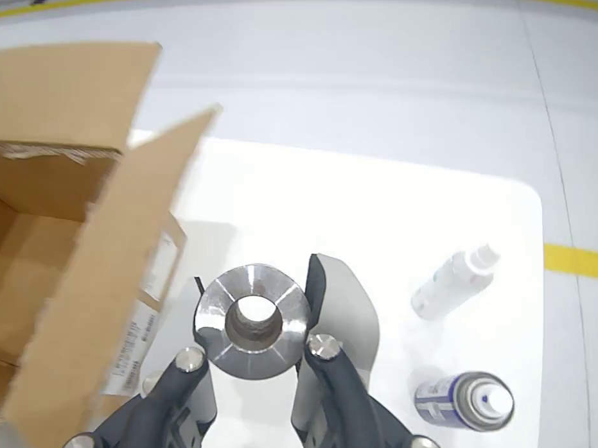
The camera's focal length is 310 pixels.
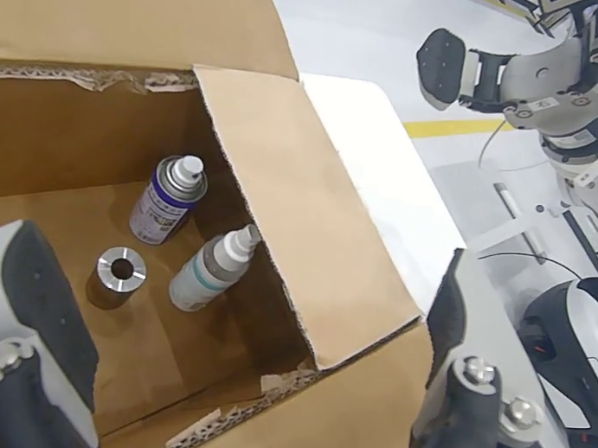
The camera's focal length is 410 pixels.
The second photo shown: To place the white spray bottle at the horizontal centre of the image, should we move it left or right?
right

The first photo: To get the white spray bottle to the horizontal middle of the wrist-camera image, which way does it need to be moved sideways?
left

